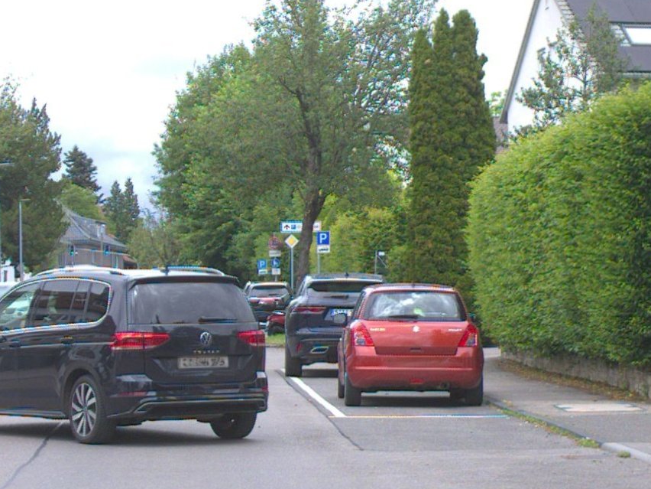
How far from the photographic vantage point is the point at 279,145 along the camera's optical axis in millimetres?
62227

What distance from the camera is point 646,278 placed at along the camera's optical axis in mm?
30944

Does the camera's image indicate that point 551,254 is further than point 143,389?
Yes

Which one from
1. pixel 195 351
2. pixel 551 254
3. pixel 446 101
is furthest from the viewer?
pixel 446 101

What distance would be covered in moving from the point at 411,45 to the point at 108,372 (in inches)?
1555

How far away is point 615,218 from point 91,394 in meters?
9.45

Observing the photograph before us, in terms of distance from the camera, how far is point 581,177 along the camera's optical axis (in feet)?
111

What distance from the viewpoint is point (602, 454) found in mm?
22672

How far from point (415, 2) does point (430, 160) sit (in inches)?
153

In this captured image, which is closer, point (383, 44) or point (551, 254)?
point (551, 254)

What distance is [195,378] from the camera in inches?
942

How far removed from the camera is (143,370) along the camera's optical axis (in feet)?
78.8

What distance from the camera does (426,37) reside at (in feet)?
212

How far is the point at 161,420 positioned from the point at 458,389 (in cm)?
812

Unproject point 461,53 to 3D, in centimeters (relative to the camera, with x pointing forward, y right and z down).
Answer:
(6018, 313, -433)

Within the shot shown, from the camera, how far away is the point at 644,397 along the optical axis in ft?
104

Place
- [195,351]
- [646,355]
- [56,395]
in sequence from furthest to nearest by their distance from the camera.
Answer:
[646,355], [56,395], [195,351]

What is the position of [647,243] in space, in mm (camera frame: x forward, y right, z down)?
(30956, 3792, -5)

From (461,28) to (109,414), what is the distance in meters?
36.8

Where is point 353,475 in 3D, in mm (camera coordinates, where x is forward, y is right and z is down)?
(20535, 221, 1799)

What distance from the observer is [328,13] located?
2512 inches

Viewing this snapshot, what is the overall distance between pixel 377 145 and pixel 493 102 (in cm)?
365

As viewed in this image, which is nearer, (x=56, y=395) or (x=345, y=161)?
(x=56, y=395)
